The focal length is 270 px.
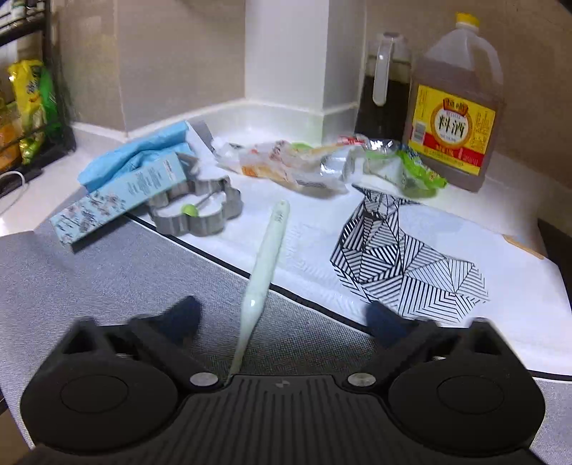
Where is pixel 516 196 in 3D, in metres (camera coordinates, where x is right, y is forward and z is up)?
(0.408, 0.346, 0.078)

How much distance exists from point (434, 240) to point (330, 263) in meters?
0.096

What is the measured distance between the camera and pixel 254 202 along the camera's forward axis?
0.242m

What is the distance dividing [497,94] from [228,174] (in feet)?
1.242

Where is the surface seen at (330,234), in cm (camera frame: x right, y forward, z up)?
(3.2, 20.9, 0.5)

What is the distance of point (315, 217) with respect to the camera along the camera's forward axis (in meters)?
0.225

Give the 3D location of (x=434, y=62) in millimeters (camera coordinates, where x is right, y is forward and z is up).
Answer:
(202, 271, 247)

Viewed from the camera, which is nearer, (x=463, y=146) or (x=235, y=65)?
(x=463, y=146)

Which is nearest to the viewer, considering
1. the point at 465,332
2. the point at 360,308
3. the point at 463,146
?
the point at 465,332

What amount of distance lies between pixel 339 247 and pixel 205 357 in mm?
122

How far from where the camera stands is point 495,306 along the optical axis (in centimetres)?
15.0

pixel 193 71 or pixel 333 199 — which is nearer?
pixel 333 199

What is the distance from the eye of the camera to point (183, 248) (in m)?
0.193

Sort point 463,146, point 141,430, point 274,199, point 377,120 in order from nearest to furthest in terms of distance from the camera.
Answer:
point 141,430 → point 274,199 → point 463,146 → point 377,120

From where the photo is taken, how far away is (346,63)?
363 millimetres

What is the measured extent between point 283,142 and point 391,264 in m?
0.187

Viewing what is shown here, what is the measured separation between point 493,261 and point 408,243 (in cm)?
8.6

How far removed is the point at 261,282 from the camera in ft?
0.561

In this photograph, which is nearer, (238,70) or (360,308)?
(360,308)

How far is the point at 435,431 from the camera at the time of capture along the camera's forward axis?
0.119ft

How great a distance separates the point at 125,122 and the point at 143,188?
0.156 m

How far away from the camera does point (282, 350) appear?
0.136 meters

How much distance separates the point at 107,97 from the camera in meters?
0.285
